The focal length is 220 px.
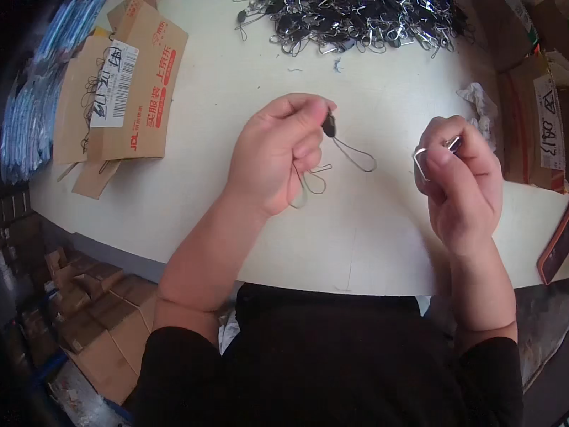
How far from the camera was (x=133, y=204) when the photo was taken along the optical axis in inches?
12.08

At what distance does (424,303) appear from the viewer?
37.3 centimetres

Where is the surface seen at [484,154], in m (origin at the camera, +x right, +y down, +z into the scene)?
(0.120, -0.038, 0.088)

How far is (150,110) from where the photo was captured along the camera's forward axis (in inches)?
8.91

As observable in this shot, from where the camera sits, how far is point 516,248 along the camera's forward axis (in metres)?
0.18

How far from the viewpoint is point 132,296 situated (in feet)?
4.59

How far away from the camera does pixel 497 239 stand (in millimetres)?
183

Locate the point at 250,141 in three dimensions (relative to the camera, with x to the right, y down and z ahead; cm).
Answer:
(-2.8, -5.7, 16.6)

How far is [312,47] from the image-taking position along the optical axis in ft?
0.67

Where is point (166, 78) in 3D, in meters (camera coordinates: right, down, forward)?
(-0.173, -0.186, 0.233)

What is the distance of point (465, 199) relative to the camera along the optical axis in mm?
92

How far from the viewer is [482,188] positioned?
9.2cm
